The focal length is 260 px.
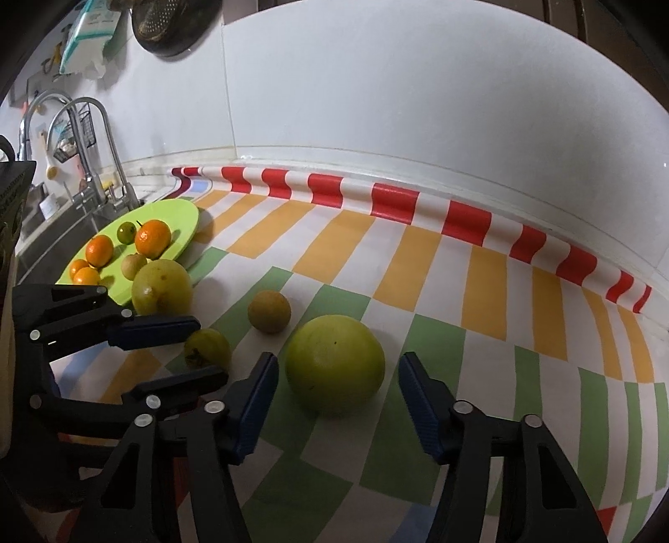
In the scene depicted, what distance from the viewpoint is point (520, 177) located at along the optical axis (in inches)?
7.27

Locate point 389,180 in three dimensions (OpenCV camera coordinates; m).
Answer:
(0.051, -0.106, 0.237)

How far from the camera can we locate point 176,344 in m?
0.153

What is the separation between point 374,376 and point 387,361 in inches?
1.62

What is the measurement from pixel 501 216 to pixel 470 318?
0.367ft

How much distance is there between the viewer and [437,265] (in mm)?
209

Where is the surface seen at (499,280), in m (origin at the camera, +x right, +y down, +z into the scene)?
(0.142, -0.007, 0.195)

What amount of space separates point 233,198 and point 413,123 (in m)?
0.242

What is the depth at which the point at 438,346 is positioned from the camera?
0.505 feet

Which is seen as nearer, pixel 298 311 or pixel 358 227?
pixel 298 311

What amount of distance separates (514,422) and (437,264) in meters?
0.162

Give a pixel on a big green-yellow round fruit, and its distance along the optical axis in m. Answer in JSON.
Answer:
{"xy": [335, 364], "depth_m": 0.103}

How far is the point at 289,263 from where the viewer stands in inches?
8.35

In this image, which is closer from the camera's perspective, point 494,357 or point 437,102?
point 494,357

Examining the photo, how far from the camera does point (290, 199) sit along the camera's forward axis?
295 millimetres

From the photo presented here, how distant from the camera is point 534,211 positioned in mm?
193

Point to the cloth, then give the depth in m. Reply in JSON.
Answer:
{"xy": [418, 259], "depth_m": 0.214}

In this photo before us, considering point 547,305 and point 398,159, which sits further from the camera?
point 398,159

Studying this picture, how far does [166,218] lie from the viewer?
0.266m
